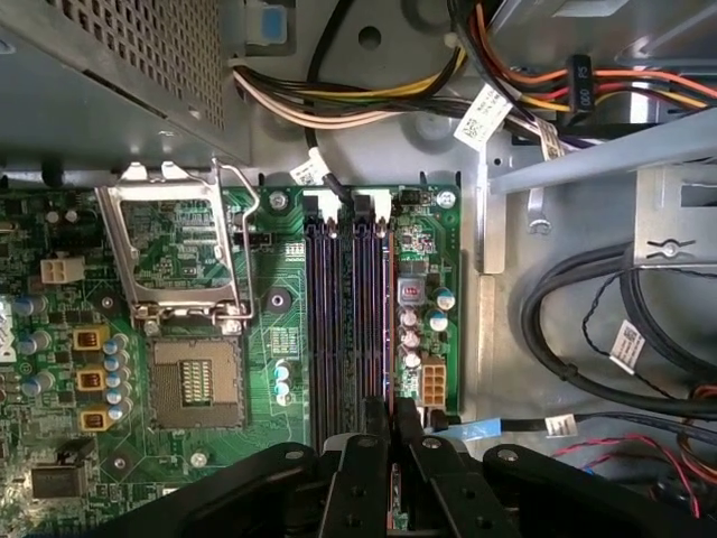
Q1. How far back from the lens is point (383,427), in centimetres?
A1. Maybe 13.1 centimetres.

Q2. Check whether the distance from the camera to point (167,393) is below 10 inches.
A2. yes

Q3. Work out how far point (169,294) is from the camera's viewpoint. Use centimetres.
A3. Approximately 18.7 centimetres.

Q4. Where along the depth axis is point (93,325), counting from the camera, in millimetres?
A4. I'd say 193 millimetres.

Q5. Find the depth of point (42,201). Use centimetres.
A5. Point (42,201) sits about 18.7 centimetres away.

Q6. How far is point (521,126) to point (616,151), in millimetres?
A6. About 88 millimetres.

